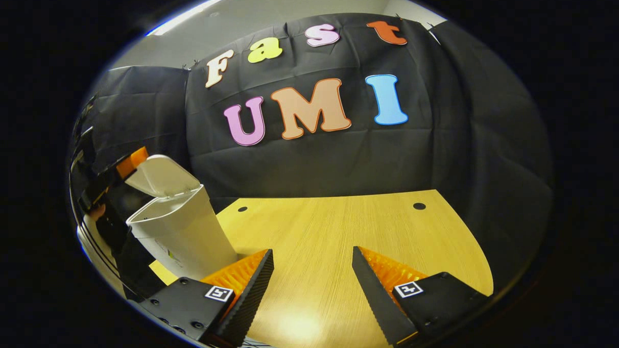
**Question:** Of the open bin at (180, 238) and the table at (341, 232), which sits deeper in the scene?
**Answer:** The table is more distant.

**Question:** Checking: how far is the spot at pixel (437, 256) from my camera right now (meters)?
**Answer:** Estimated at 0.273 m.

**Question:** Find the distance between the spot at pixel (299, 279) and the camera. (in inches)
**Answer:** About 12.3 in from the camera.

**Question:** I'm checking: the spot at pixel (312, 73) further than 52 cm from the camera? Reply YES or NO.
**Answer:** YES

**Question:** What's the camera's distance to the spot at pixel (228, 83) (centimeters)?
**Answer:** 86.0 cm.

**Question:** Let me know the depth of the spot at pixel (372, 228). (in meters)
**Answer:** 0.471 m.

